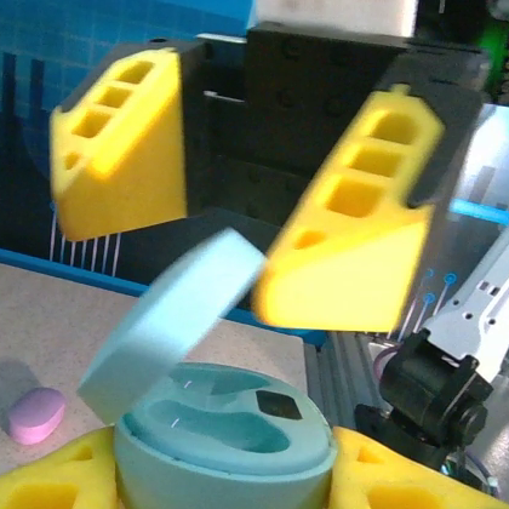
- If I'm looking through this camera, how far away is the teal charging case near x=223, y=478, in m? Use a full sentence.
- The range from the camera to the teal charging case near x=223, y=478 is 0.06 m.
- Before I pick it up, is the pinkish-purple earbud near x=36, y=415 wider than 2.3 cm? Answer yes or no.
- yes
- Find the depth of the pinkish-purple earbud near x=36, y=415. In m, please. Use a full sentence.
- Looking through the camera, the pinkish-purple earbud near x=36, y=415 is about 0.42 m away.
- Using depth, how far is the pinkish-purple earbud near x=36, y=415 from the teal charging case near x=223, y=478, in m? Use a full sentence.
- In the real scene, the pinkish-purple earbud near x=36, y=415 and the teal charging case near x=223, y=478 are separated by 0.40 m, point to point.
